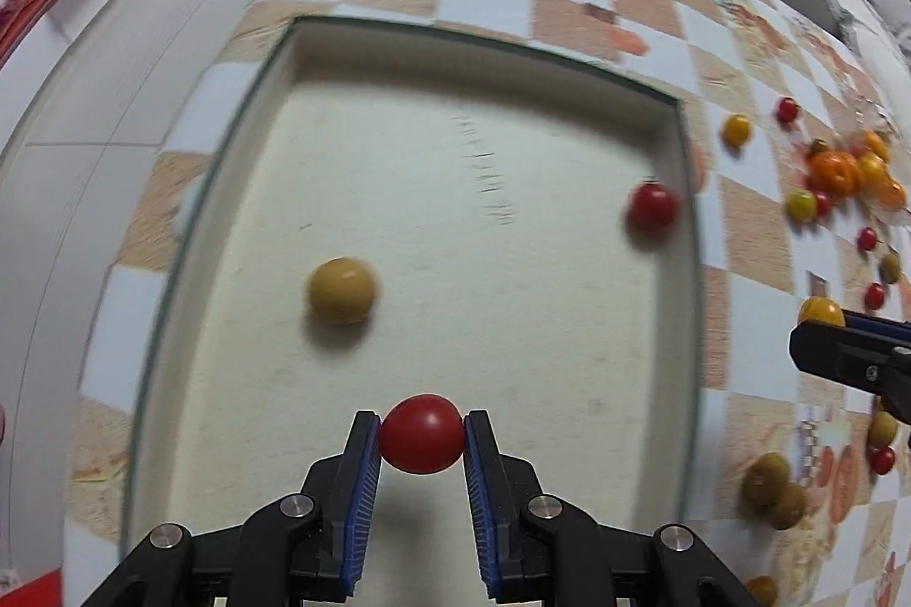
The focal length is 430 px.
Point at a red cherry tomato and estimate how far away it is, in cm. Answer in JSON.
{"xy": [424, 430], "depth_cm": 11.0}
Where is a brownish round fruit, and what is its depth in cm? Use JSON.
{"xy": [341, 291], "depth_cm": 15.4}
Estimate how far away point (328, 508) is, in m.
0.074
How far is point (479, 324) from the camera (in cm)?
17.6
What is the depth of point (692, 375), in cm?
15.2
